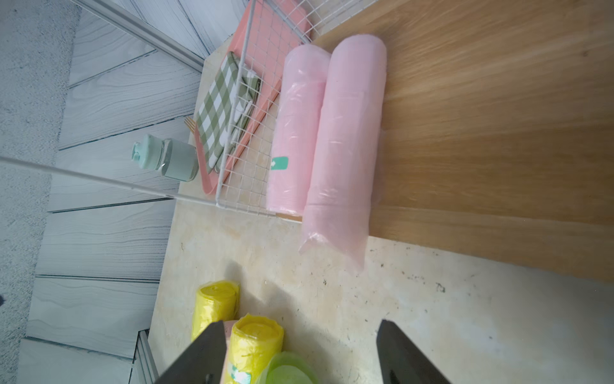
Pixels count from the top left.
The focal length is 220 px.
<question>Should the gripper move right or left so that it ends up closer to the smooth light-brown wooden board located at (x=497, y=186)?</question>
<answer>right</answer>
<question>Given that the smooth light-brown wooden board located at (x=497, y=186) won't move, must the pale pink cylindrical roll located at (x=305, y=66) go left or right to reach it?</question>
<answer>right</answer>
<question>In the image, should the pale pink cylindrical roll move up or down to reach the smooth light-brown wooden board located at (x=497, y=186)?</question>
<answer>down</answer>
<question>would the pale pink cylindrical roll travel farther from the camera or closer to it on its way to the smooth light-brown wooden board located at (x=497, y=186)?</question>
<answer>closer</answer>
